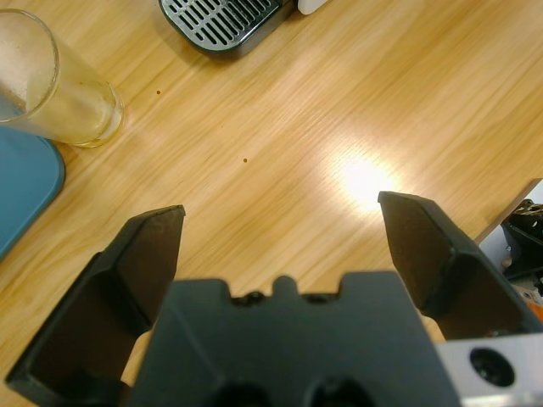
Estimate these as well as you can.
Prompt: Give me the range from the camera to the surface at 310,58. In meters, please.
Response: 0.234 meters

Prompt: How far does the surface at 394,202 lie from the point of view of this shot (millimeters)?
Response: 105 millimeters

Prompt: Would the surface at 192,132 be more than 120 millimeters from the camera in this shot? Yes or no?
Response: Yes

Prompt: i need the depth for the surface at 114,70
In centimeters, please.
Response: 22.4 centimeters

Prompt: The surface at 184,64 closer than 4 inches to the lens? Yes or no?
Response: No

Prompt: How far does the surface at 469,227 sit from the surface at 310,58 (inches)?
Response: 9.0 inches

